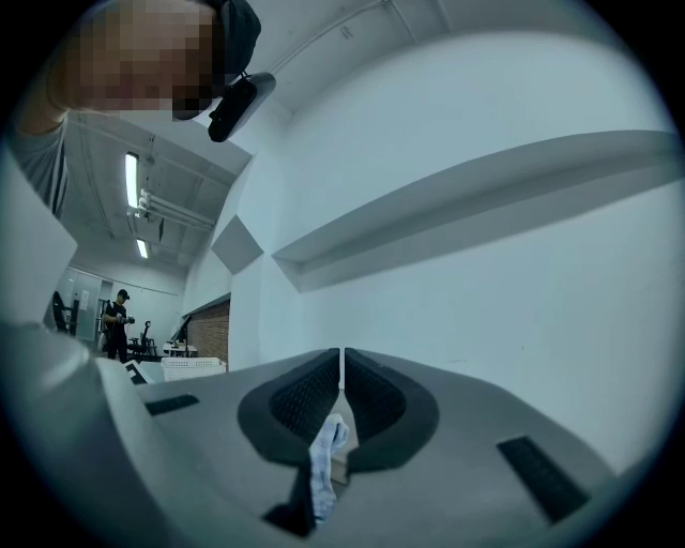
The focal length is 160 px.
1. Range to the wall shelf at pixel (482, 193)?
351 mm
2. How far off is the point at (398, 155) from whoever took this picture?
371 mm
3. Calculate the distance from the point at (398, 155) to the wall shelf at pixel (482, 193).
266 mm
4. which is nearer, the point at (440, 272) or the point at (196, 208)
the point at (440, 272)
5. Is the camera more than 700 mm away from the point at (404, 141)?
no
